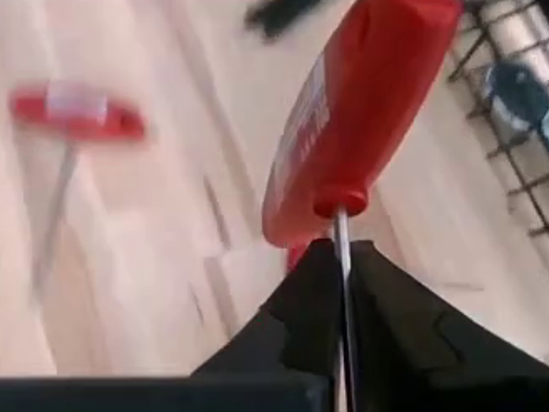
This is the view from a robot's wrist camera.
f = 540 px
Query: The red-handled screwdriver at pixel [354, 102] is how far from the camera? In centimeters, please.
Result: ~9.7 cm
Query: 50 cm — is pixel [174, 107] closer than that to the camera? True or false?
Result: True
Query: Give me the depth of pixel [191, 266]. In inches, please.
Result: ~12.5 in
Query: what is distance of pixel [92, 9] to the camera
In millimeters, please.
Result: ~343 mm
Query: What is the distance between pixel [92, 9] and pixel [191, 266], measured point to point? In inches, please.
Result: ~7.0 in
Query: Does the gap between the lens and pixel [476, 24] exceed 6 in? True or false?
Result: True
